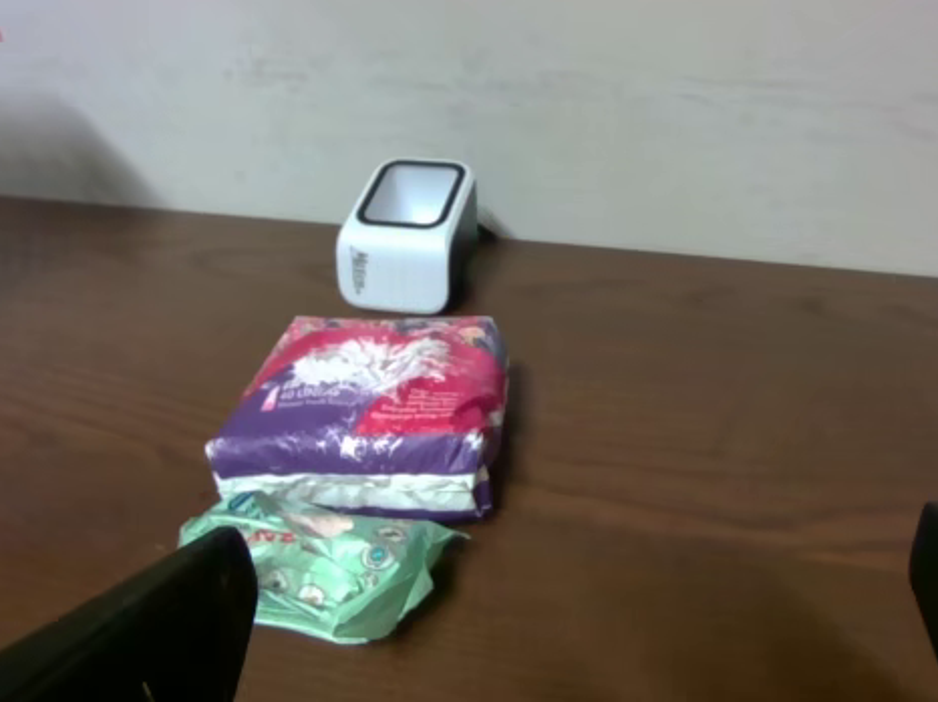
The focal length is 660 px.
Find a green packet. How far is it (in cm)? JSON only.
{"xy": [343, 564], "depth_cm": 25.4}
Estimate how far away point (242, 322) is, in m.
0.492
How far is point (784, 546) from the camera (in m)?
0.316
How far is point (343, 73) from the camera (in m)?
0.591
